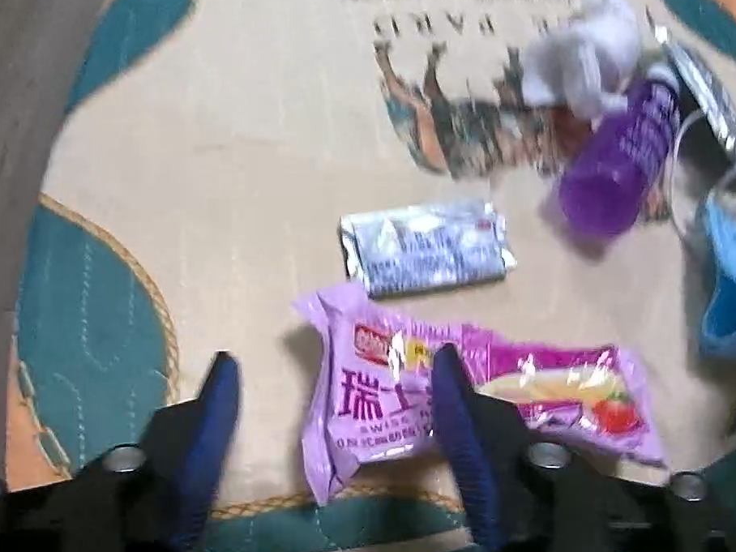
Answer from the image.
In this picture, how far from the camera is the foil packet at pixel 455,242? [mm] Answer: 167 millimetres, roughly.
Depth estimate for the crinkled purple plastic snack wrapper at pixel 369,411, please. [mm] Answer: 126 millimetres from the camera.
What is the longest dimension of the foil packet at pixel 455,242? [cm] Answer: 5.7 centimetres end to end.
